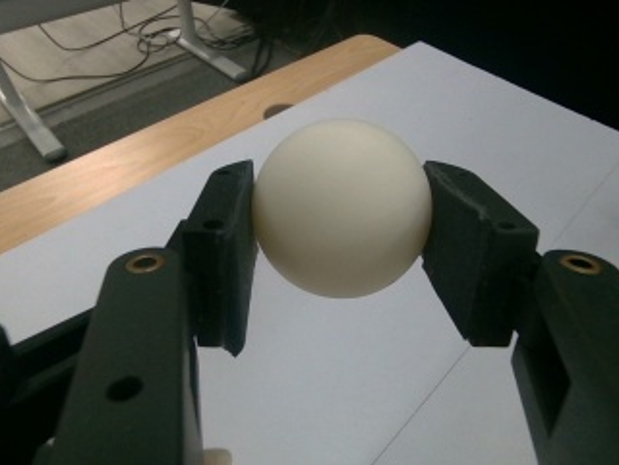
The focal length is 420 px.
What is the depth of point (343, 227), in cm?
9.7
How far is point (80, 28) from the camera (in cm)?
204.7
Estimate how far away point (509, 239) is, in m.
0.080
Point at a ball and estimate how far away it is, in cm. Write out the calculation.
Location: (343, 208)
Edge pixels: (342, 119), (342, 297)
Size in pixels = 297 − 119 = 178 px
True size ≈ 4.5 cm
Distance from the camera = focal length × true size / size in pixels = 420 × 4.5 / 178 = 10.6 cm
